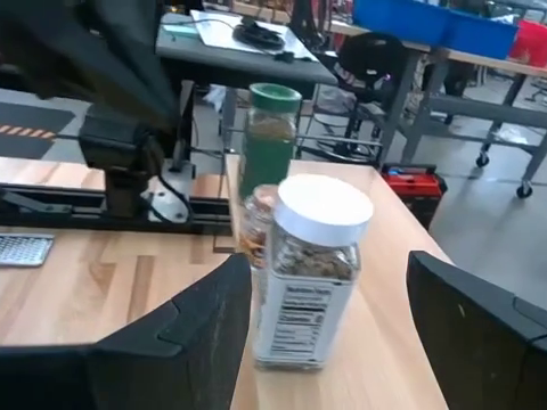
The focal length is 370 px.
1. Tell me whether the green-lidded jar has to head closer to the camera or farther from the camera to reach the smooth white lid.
closer
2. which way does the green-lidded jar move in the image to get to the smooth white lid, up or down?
down
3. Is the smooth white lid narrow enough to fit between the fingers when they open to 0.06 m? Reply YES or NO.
YES
